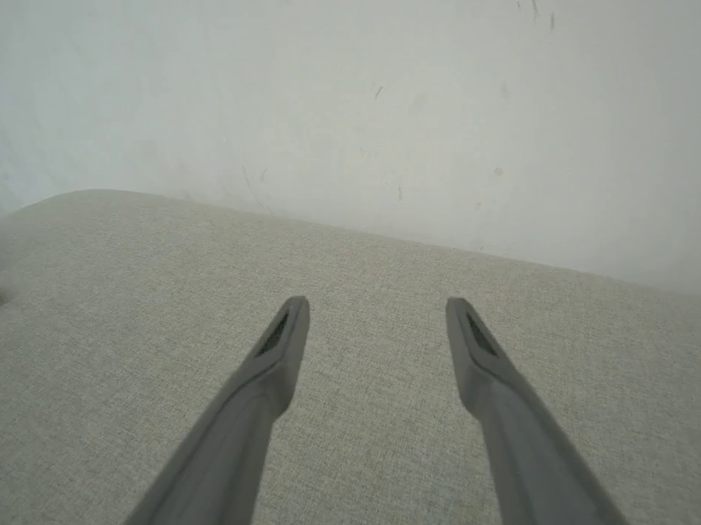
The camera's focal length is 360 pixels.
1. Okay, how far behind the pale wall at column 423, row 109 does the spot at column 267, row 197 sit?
19.5 centimeters
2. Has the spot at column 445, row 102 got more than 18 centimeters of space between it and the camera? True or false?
true
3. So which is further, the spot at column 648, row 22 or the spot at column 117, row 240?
the spot at column 117, row 240
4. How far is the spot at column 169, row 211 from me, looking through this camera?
47.2 centimeters
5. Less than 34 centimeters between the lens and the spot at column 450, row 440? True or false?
true
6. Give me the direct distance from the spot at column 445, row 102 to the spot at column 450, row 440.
35.8 centimeters
